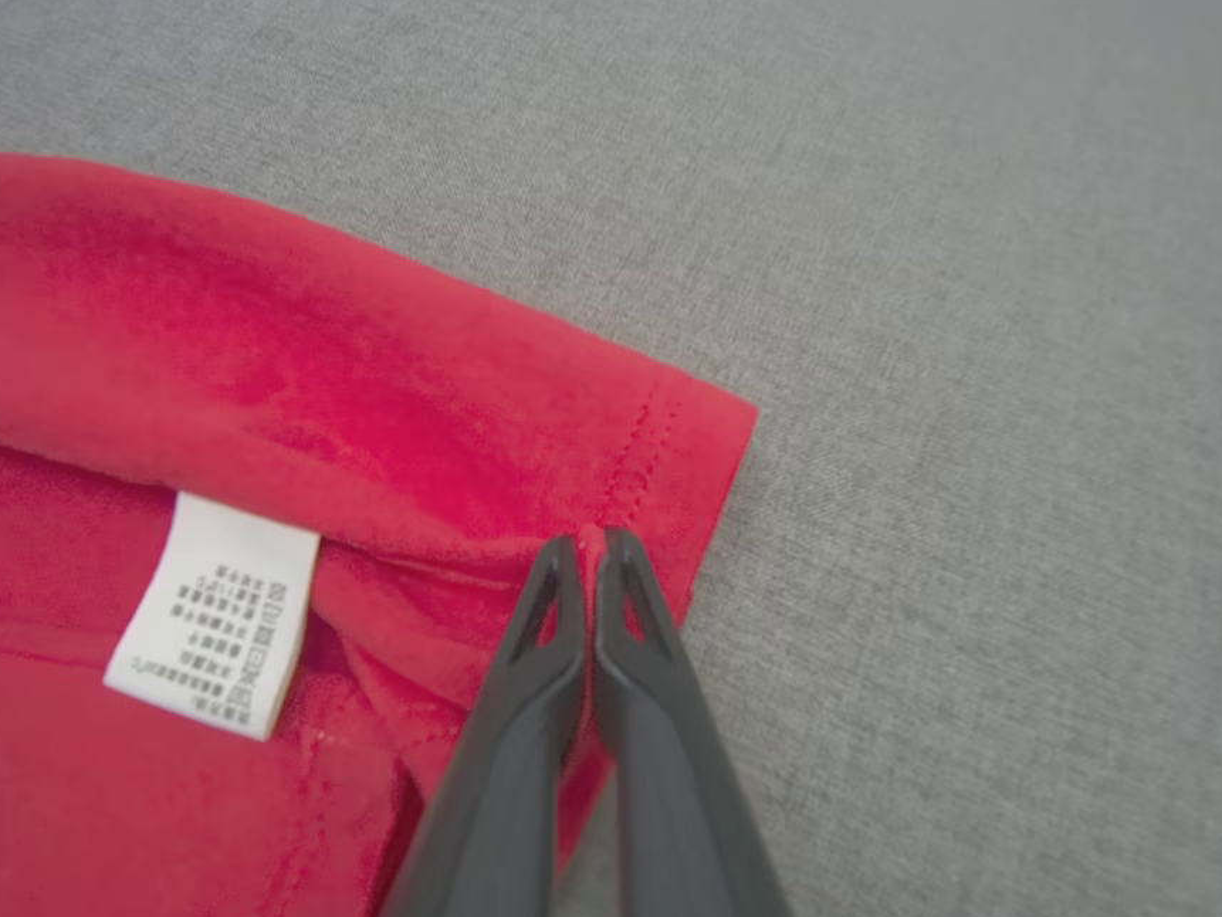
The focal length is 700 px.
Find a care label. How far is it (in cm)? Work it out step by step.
Position in the image: (212, 612)
Endpoints: (184, 715), (253, 515)
Size in the image = √((253 - 184)² + (715 - 515)²) = 212 px
Physical size ≈ 3.1 cm
Distance from the camera = focal length · physical size / size in the image = 700 · 3.1 / 212 = 10.2 cm
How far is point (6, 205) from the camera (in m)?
0.130
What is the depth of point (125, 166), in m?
0.152
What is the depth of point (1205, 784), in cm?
10.2
